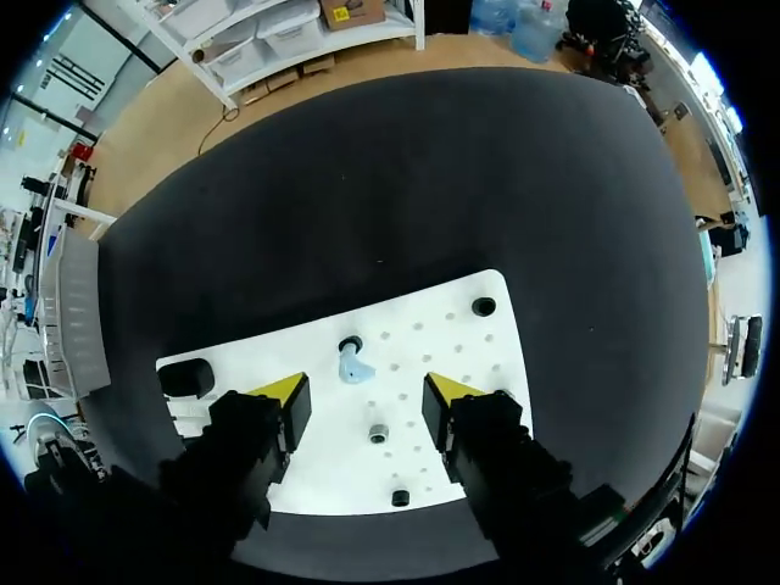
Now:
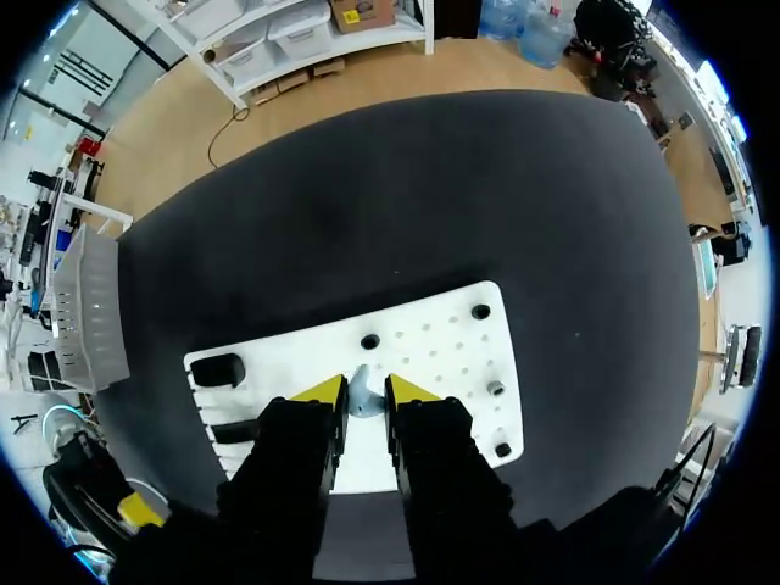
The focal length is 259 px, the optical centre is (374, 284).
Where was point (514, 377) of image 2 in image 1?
[524, 383]
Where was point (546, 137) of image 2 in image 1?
[546, 115]
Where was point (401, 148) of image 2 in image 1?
[386, 126]
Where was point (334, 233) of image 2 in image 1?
[311, 220]
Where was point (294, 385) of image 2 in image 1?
hidden
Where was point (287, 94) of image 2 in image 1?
[276, 93]
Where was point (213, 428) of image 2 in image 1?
[186, 440]
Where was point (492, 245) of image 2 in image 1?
[493, 230]
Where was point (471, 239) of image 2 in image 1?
[468, 223]
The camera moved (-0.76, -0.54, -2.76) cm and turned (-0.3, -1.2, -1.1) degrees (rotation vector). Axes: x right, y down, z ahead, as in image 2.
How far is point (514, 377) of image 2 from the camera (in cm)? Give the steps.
Match in image 1: (524, 383)
Lens distortion: too large to triangulate
Depth: about 16.6 cm
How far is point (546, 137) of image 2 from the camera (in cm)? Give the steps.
Match in image 1: (546, 115)
Lens distortion: too large to triangulate
Depth: about 17.8 cm
